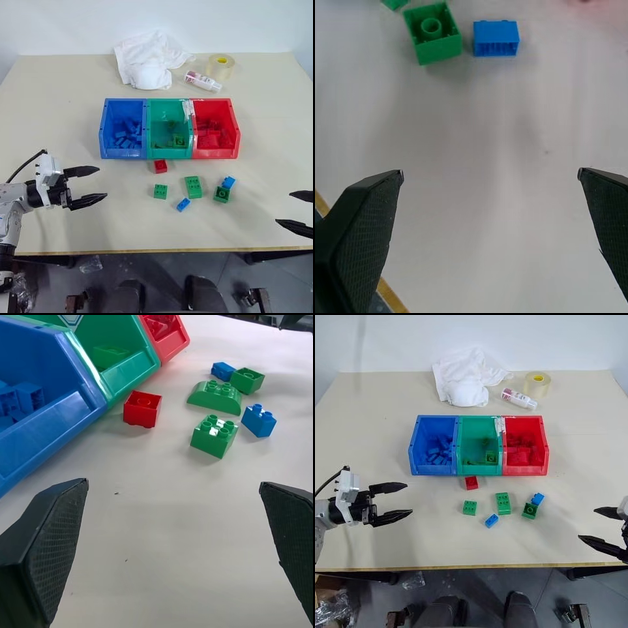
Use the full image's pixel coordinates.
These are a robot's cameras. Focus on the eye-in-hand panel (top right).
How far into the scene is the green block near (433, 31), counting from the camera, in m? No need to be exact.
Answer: 0.20
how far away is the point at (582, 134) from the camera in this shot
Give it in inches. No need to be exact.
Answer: 7
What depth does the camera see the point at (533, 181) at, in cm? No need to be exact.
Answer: 18
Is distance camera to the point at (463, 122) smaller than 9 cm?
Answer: No.
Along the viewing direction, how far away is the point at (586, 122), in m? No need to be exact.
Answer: 0.19
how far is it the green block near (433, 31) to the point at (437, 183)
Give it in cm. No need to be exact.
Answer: 11
